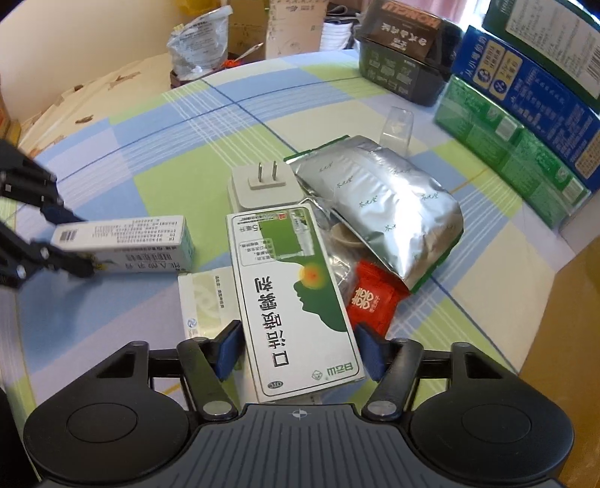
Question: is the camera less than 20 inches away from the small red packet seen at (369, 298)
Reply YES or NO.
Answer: YES

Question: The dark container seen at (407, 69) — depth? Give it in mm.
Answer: 361 millimeters

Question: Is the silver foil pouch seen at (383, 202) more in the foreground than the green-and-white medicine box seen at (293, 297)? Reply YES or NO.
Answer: NO

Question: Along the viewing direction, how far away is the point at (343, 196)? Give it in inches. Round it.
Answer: 9 inches

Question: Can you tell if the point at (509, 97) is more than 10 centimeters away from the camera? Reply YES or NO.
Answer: YES

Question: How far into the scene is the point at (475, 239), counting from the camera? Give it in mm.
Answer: 263 millimeters

